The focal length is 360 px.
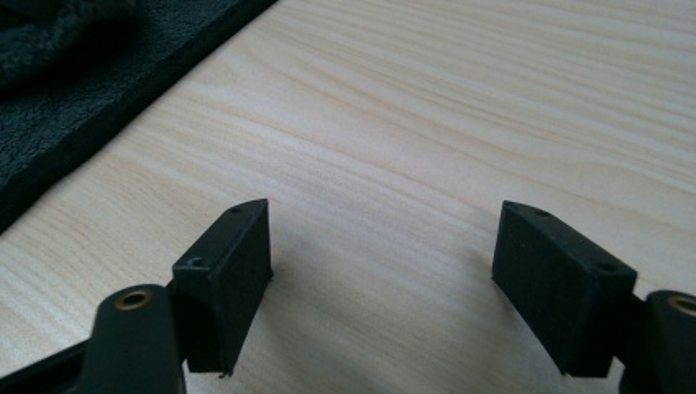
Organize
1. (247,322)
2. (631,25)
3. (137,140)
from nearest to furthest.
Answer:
1. (247,322)
2. (137,140)
3. (631,25)

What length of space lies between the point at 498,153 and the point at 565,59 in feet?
0.212

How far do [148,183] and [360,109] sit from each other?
3.20 inches

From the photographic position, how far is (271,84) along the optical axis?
0.147 metres

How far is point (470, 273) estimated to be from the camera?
10.6cm

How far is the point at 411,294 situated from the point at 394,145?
55 millimetres

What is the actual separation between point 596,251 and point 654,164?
8.9 cm

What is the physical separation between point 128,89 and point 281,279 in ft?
0.329

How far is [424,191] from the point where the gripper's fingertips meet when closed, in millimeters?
21

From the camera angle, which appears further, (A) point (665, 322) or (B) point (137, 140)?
(B) point (137, 140)

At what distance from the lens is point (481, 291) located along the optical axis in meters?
0.104

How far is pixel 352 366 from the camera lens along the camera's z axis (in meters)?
0.094

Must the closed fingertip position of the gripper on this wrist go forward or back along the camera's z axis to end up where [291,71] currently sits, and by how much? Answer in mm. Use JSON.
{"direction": "forward", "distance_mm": 38}

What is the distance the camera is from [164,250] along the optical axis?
11.0cm

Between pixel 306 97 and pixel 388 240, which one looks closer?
pixel 388 240

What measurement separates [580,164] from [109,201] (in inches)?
6.44

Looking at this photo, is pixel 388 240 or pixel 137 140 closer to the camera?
pixel 388 240

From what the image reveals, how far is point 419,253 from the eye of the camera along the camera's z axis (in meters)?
0.110

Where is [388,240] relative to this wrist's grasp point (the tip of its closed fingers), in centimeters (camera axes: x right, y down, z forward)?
(0.4, 0.7, -0.1)

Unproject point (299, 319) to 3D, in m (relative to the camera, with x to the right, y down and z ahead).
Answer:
(-0.013, 0.034, 0.100)

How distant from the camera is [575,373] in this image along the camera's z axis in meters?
0.065

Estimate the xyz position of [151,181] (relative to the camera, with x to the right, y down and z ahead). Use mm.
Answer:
(-68, -5, 123)

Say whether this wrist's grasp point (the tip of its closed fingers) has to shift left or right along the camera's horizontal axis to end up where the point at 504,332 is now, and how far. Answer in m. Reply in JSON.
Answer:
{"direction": "right", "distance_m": 0.035}

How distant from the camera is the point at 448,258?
0.357 ft

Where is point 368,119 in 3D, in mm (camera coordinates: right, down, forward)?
(8, -30, 137)

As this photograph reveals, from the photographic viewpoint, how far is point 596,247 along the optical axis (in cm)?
6.8

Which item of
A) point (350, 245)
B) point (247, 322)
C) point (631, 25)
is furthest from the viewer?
point (631, 25)
